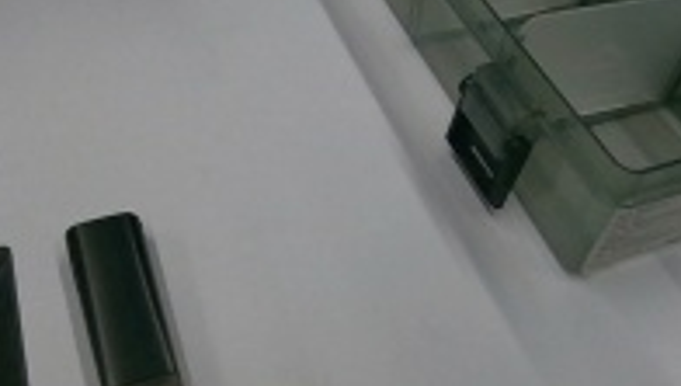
### distance from camera to the small dark stick seen at x=130, y=339, in millimetres?
Close to 164 millimetres.

### distance from camera to the point at x=616, y=88, in millimetres?
Close to 220 millimetres.

### distance from camera to the point at x=456, y=144, in millimetres?
Close to 212 millimetres.

### distance from camera to the point at x=57, y=189, in millimetres?
Close to 200 millimetres.

### distance from camera to the point at x=269, y=245, in millimetres?
Close to 194 millimetres.

### distance from camera to the point at x=321, y=370, in millimetres?
Close to 173 millimetres.

### distance camera the point at x=175, y=224
Answer in millimetres.
Estimated at 196 millimetres.

### What depth does the camera see the point at x=189, y=8 at, in millimetres?
Maybe 252 millimetres.

